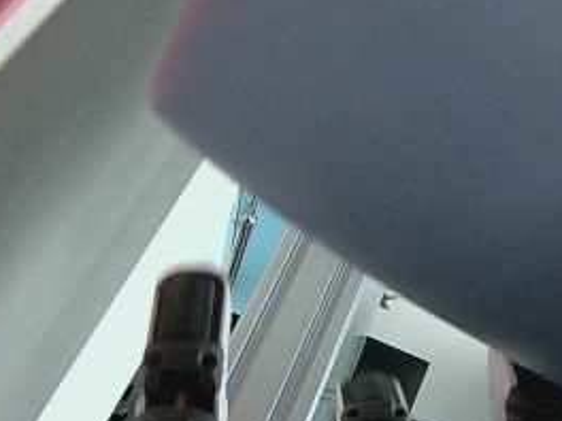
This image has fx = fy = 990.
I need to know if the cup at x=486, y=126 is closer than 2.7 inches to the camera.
Nope.

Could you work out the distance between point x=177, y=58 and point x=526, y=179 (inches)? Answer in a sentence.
Between point x=177, y=58 and point x=526, y=179, the distance is 1.8 inches.

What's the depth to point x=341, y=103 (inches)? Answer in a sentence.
Along the camera's viewing axis, point x=341, y=103 is 4.6 inches out.

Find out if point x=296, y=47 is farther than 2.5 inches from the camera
Yep.

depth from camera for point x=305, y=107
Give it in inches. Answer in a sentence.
From where the picture was taken, point x=305, y=107 is about 4.6 inches away.

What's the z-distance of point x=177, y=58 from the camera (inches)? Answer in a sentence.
The z-distance from the camera to point x=177, y=58 is 4.9 inches.

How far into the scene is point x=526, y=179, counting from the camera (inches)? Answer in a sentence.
From the viewpoint of this photo, point x=526, y=179 is 4.4 inches away.

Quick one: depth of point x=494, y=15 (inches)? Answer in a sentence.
The camera's distance to point x=494, y=15 comes out to 4.3 inches.

